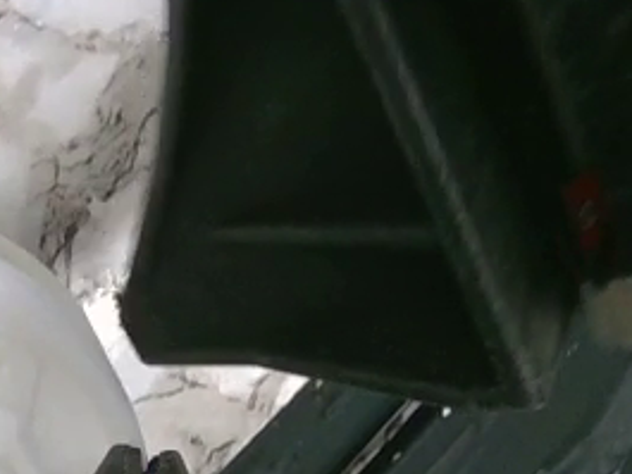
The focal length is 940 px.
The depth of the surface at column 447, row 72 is 100 mm.
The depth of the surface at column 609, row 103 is 91 mm.
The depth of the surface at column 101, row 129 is 222 mm.
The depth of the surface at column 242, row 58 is 120 mm.
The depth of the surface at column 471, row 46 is 102 mm.
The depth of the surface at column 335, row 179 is 124 mm.
